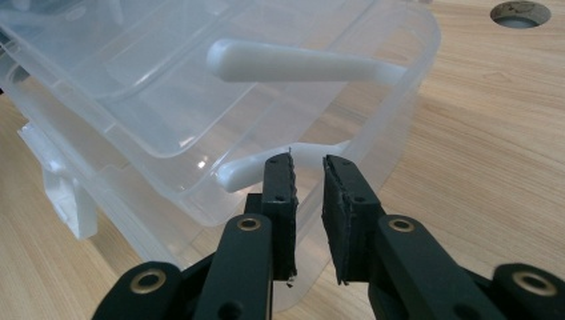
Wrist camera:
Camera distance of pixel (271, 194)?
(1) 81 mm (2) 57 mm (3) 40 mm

1

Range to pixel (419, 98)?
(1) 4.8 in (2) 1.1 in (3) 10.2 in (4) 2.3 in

3

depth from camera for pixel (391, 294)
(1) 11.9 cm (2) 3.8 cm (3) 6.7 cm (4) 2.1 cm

3

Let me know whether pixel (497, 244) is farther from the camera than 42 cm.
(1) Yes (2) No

2

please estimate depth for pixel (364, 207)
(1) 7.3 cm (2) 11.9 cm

1

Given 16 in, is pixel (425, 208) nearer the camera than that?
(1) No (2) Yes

2

